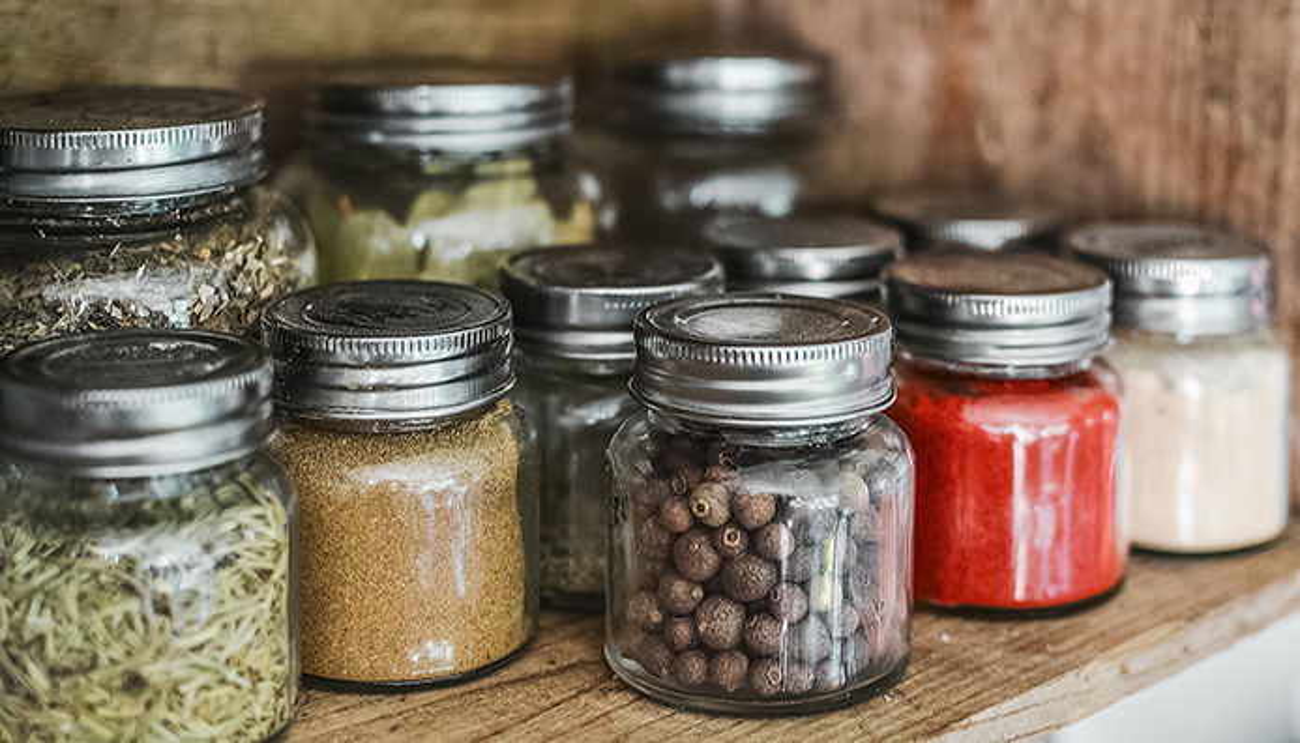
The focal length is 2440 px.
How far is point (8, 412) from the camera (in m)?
0.452
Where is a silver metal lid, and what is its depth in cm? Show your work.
Location: (443, 107)
Opposite edges: (313, 109), (572, 107)
Span in pixels = √((572 − 313)² + (109 − 107)²) = 259 px
Real span ≈ 5.9 cm
Distance = focal length × real span ÷ span in pixels = 2440 × 5.9 ÷ 259 = 55.6 cm
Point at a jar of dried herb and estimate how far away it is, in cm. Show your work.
Location: (759, 508)
Opposite edges: (755, 710), (763, 298)
Span in pixels = √((763 − 755)² + (710 − 298)²) = 412 px
Real span ≈ 8.2 cm
Distance = focal length × real span ÷ span in pixels = 2440 × 8.2 ÷ 412 = 48.6 cm
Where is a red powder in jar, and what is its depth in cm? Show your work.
Location: (1012, 487)
Opposite edges: (980, 378), (1048, 605)
Span in pixels = √((1048 − 980)² + (605 − 378)²) = 237 px
Real span ≈ 5.2 cm
Distance = focal length × real span ÷ span in pixels = 2440 × 5.2 ÷ 237 = 53.5 cm
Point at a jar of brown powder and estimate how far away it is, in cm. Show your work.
Location: (405, 480)
Opposite edges: (383, 281), (431, 678)
Span in pixels = √((431 − 383)² + (678 − 281)²) = 400 px
Real span ≈ 8.1 cm
Distance = focal length × real span ÷ span in pixels = 2440 × 8.1 ÷ 400 = 49.4 cm
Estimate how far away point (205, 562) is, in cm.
45.4
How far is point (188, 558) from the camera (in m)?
0.453
